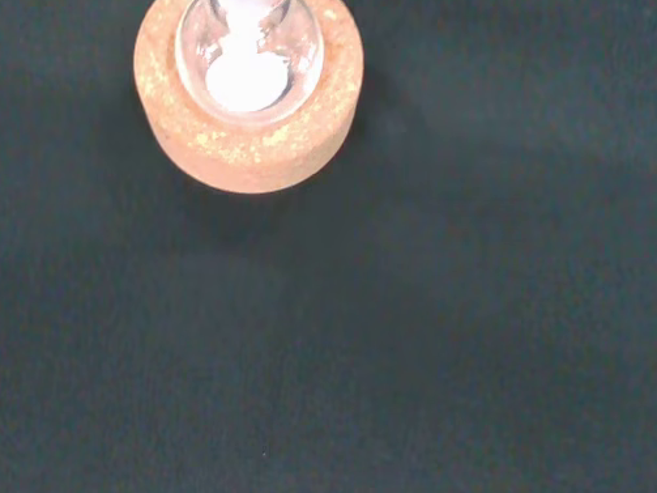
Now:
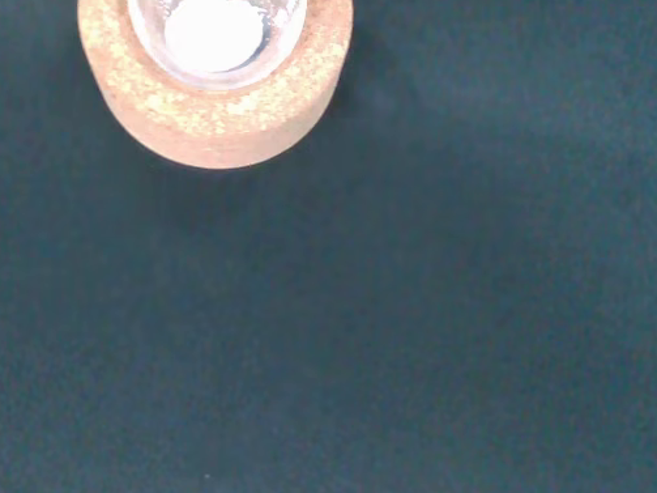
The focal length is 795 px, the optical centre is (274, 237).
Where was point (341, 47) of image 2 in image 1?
[355, 85]
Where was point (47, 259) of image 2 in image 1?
[118, 278]
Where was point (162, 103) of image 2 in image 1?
[208, 140]
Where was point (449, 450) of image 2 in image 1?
[471, 424]
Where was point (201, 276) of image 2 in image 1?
[248, 285]
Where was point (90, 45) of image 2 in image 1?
[146, 96]
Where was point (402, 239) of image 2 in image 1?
[419, 245]
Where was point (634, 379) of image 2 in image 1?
[630, 356]
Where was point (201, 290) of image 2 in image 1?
[248, 297]
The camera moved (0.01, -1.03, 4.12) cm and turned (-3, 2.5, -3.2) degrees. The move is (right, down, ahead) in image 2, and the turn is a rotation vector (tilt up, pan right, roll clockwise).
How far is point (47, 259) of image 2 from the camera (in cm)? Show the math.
In image 1: (118, 278)
Lens distortion: small
With the camera's turn undone = (118, 278) rotated by (3, -2.5, 3.2) degrees = (81, 227)
Shift in x = 81 − 47 = 34 px
Pixels from centre = 81 − 274 = -193 px
Depth = (focal length × move right − pixels from centre × move ahead) ÷ shift = (795 × 0.01 − (-193) × 4.12) ÷ 34 = (7.95 − (-795.16)) ÷ 34 = 803.11 ÷ 34 = 23.6 cm
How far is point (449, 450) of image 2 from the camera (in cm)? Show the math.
In image 1: (471, 424)
Lens distortion: small
With the camera's turn undone = (471, 424) rotated by (3, -2.5, 3.2) degrees = (423, 389)
Shift in y = 389 − 450 = -61 px
Pixels from centre = 389 − 237 = 152 px
Depth = (focal length × move down − pixels from centre × move ahead) ÷ shift = (795 × (-1.03) − 152 × 4.12) ÷ (-61) = (-818.85 − 626.24) ÷ (-61) = -1445.09 ÷ (-61) = 23.7 cm
